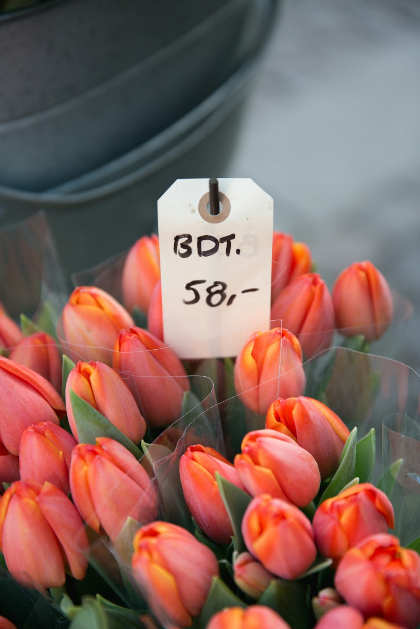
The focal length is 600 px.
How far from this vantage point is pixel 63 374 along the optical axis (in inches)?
18.3

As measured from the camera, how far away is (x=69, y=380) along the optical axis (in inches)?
16.2

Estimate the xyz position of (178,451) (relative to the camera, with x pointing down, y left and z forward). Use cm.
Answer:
(9, 2, 40)

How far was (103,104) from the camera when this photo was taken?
788 millimetres

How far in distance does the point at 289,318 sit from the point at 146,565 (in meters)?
0.25

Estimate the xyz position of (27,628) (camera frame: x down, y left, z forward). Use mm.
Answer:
(205, 119, 394)

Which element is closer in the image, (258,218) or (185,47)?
(258,218)

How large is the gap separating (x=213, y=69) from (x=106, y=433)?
2.14 feet

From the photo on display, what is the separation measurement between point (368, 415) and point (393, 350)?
0.08 metres

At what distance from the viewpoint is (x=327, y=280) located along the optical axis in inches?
41.7

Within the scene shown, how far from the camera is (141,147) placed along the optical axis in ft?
2.86

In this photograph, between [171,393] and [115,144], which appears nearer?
[171,393]

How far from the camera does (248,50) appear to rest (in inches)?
35.9

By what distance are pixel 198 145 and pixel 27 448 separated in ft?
2.17

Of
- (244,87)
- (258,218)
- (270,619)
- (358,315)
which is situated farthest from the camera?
(244,87)

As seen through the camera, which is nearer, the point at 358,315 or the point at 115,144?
the point at 358,315

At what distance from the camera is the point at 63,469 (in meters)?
0.39

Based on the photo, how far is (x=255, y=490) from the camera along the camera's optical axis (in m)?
0.35

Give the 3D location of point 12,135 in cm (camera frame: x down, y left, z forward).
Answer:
(-23, 25, 77)

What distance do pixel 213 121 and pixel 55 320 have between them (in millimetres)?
451

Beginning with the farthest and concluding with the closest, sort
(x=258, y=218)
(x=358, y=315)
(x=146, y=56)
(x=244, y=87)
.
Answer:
1. (x=244, y=87)
2. (x=146, y=56)
3. (x=358, y=315)
4. (x=258, y=218)

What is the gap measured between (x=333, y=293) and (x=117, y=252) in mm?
517

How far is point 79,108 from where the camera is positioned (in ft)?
2.54
